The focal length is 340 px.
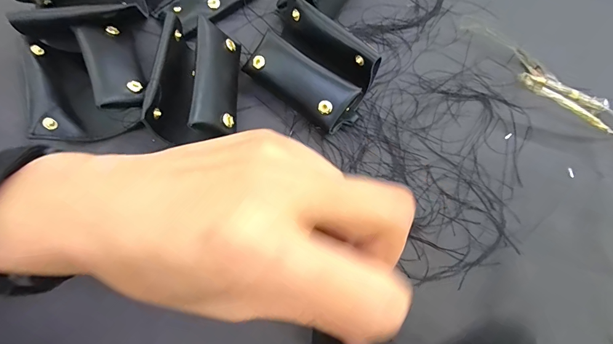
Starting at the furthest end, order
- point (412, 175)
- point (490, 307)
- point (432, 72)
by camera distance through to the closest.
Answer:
point (432, 72) → point (412, 175) → point (490, 307)

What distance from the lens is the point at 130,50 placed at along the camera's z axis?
272 mm

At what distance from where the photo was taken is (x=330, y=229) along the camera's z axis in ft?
0.331

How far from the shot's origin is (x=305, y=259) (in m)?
0.088

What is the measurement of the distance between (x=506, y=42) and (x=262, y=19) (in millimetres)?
214

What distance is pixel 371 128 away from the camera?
267 millimetres

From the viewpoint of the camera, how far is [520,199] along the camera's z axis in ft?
0.804

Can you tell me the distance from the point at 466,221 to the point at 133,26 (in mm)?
308

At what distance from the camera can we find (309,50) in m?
0.277

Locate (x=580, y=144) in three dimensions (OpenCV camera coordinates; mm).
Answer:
(208, -21, 261)

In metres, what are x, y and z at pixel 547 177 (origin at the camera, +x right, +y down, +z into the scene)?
(0.177, 0.004, 0.252)

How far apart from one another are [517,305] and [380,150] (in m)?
0.135

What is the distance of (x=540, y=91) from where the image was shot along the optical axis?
0.244 m

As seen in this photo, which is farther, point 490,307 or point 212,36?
point 212,36

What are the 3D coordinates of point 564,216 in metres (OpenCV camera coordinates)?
(0.181, 0.031, 0.241)

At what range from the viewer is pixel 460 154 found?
0.848ft

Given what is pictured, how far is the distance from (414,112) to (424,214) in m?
0.083

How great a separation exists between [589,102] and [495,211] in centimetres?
12.5

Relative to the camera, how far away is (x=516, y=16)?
30.9 centimetres

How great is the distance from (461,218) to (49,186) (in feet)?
0.768

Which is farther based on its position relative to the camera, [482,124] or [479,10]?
[479,10]

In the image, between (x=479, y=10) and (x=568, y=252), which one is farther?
(x=479, y=10)

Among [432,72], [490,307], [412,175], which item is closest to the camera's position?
[490,307]
